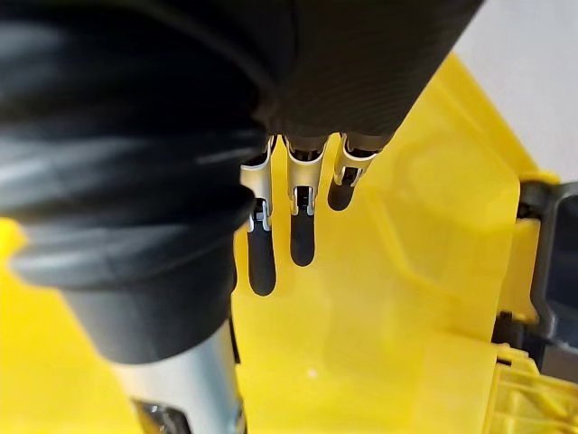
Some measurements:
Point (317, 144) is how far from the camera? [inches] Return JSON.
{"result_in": 4.4}
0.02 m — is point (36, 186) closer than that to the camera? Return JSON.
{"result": false}
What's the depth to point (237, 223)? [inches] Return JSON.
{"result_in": 2.3}
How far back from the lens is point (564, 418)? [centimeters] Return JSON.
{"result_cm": 20.2}
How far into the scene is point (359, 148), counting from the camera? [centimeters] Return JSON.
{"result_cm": 11.3}
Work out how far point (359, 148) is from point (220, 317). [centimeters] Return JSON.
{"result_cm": 8.6}
